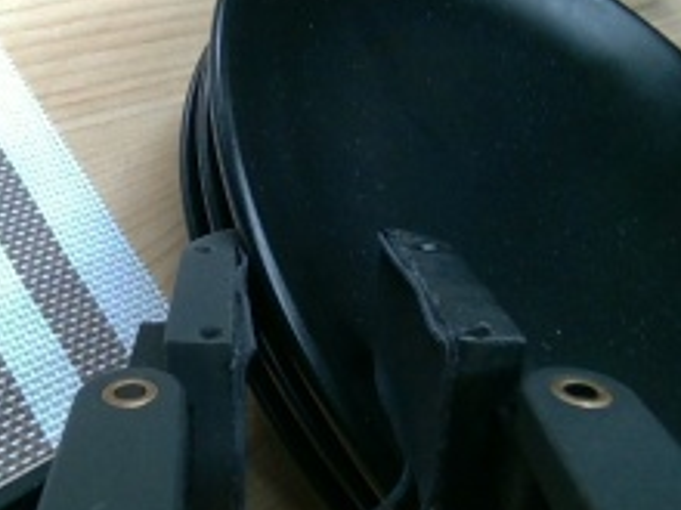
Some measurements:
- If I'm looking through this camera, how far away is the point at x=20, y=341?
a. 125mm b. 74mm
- a
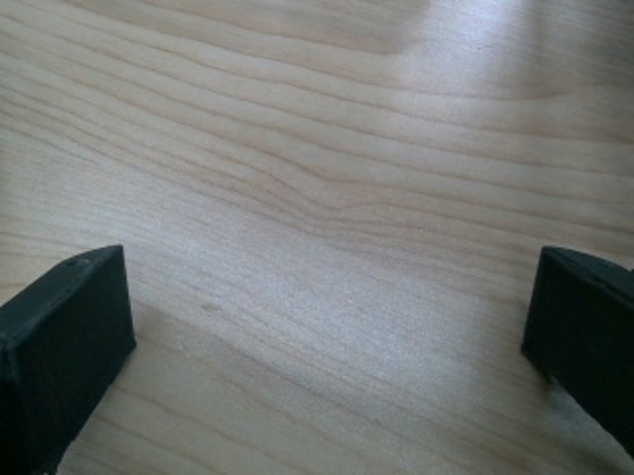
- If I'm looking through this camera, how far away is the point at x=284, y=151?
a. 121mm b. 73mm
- a
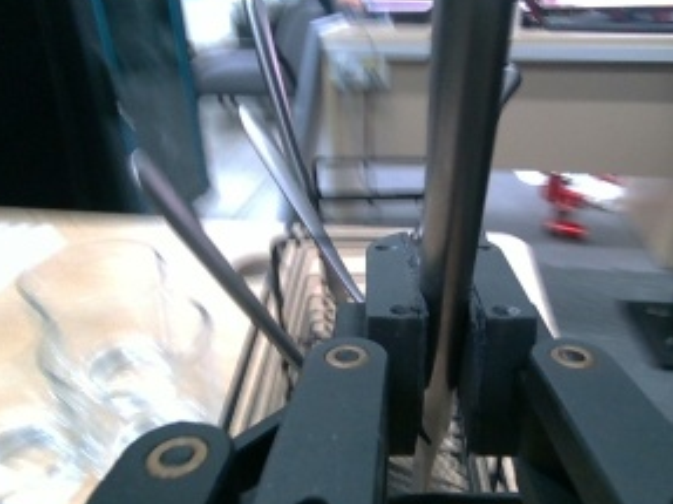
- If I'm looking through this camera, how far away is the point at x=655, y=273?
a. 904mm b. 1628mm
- b
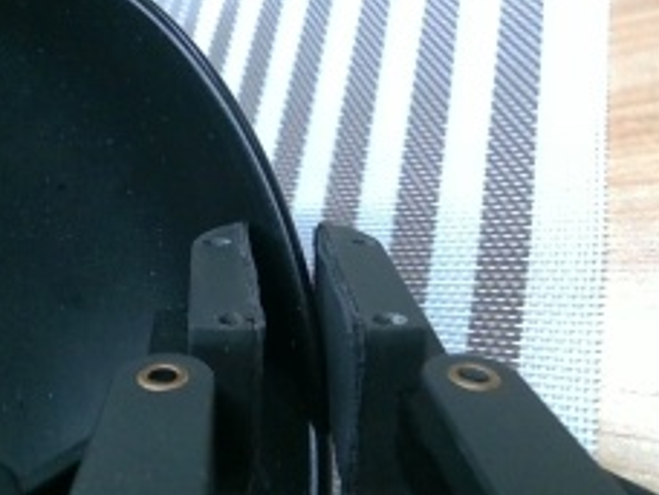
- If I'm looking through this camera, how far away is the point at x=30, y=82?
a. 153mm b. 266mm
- a
